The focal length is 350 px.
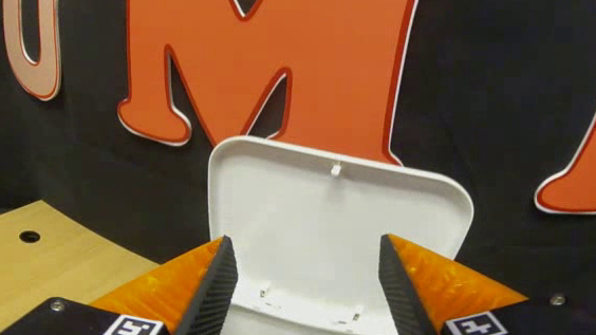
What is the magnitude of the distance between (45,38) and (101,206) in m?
0.342

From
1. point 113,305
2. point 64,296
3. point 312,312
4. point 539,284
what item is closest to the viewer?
point 113,305

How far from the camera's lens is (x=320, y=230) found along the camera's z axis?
0.237 meters

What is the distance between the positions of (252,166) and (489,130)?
21.1 cm

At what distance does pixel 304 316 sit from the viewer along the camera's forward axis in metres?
0.285

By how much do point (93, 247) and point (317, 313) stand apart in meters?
0.564

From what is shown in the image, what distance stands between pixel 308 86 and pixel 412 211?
5.99 inches

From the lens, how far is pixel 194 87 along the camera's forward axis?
320 mm

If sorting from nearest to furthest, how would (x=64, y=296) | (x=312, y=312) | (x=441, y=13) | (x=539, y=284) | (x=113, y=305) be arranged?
(x=113, y=305), (x=441, y=13), (x=312, y=312), (x=539, y=284), (x=64, y=296)

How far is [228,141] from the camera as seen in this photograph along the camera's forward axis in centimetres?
21.6

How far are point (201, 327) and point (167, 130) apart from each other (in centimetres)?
31.2

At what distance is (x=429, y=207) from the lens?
199mm

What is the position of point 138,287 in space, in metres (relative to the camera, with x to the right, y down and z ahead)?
(-0.055, 0.052, 0.105)

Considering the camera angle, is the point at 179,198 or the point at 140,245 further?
the point at 140,245

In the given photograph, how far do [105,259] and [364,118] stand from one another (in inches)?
24.21

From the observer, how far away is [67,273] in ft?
1.721

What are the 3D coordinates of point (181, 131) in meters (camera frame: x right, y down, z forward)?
(-0.130, -0.041, 0.358)

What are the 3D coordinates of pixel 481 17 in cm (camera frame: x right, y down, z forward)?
(15.0, -12.9, 21.7)

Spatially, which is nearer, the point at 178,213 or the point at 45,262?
the point at 178,213

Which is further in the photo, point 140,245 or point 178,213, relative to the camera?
point 140,245

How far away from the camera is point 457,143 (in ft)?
0.937

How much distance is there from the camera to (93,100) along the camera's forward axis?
1.287 feet

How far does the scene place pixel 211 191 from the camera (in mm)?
249
